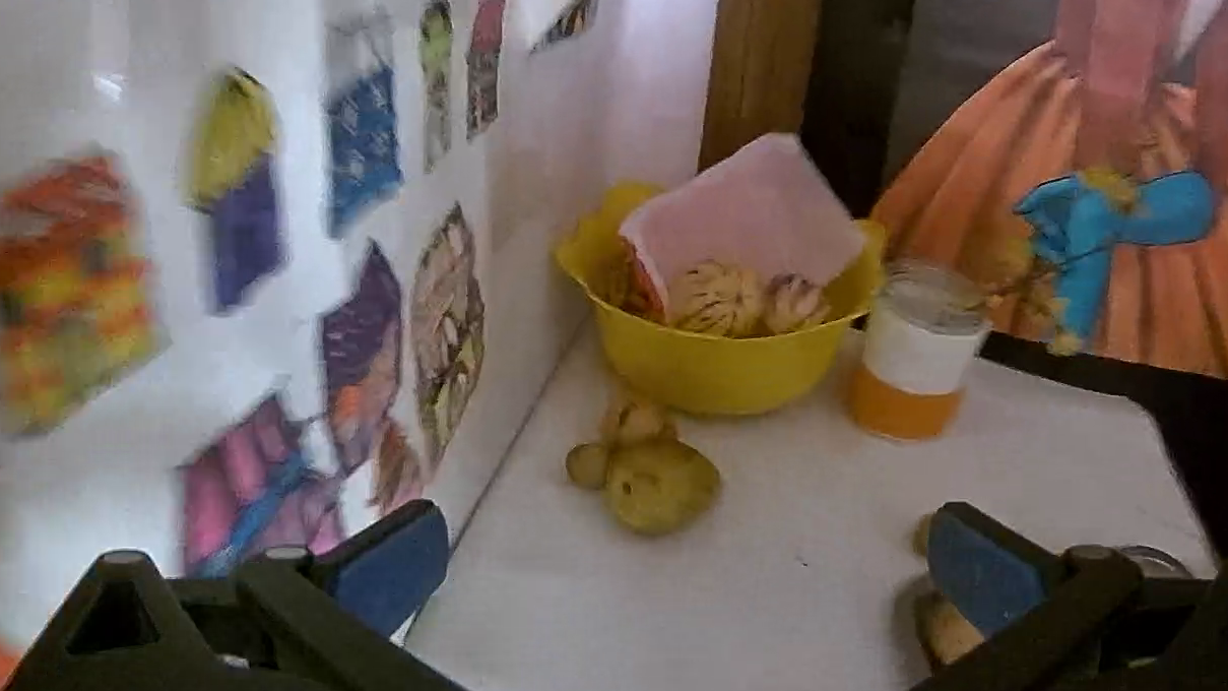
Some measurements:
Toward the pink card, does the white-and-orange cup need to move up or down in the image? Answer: Up.
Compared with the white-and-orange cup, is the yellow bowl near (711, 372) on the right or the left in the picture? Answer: Left.
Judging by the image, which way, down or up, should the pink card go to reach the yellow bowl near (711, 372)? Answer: Down.
